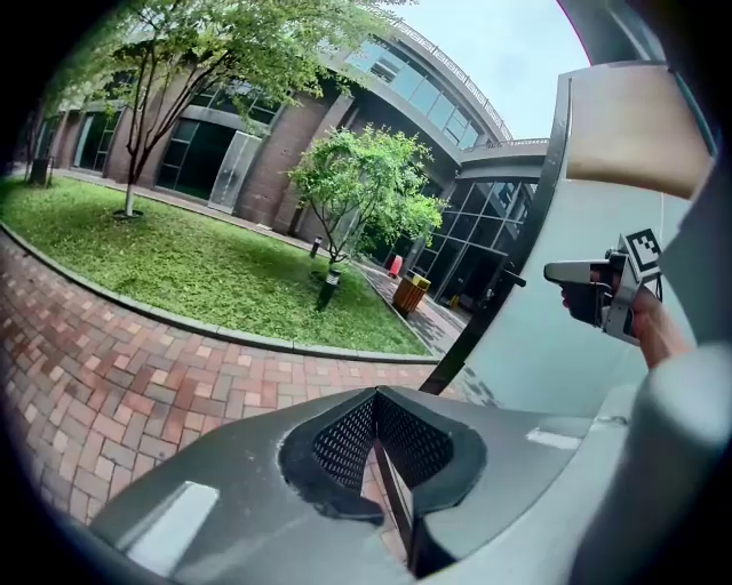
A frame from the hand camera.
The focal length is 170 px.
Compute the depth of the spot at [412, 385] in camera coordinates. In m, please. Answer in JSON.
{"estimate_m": 1.53}
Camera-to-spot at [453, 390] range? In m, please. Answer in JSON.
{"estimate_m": 1.77}
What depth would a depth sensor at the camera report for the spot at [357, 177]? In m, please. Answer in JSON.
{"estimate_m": 2.03}
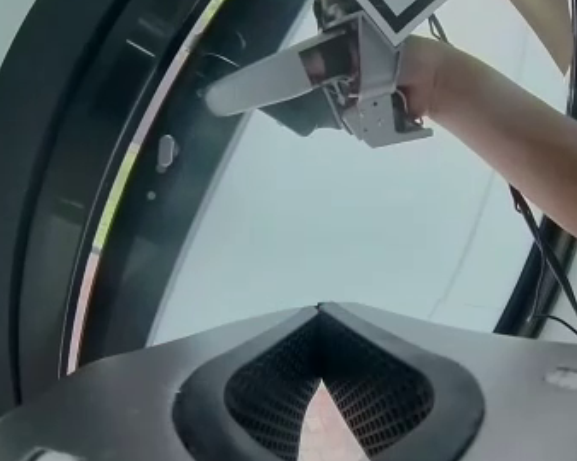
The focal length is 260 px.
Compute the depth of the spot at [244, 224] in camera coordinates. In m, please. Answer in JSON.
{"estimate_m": 0.28}
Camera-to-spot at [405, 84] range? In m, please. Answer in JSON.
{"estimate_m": 0.16}
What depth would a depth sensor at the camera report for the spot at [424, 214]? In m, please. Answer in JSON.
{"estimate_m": 0.35}
